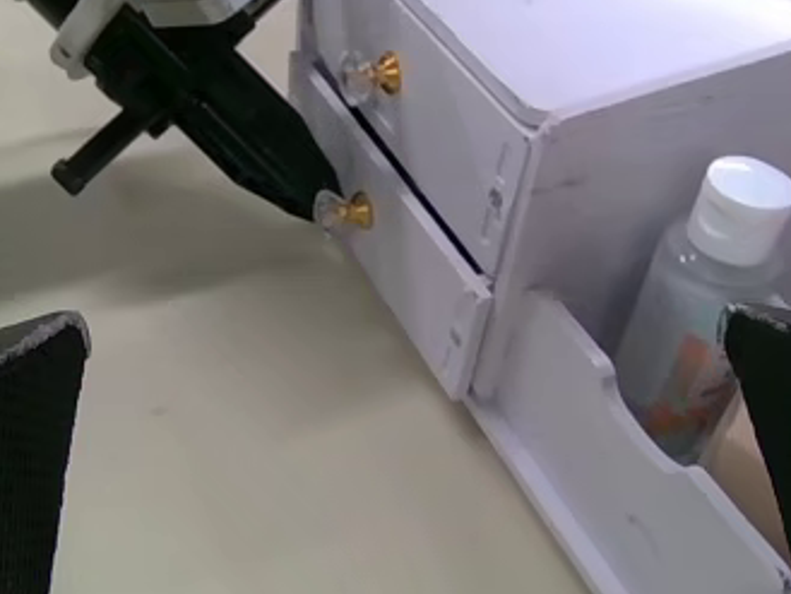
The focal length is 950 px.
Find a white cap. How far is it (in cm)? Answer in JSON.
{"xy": [746, 200], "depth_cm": 23.4}
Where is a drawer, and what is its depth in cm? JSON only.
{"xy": [436, 297], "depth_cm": 30.0}
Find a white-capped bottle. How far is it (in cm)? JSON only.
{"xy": [715, 260], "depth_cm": 24.4}
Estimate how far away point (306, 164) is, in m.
0.333
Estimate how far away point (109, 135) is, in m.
0.327
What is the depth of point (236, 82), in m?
0.318
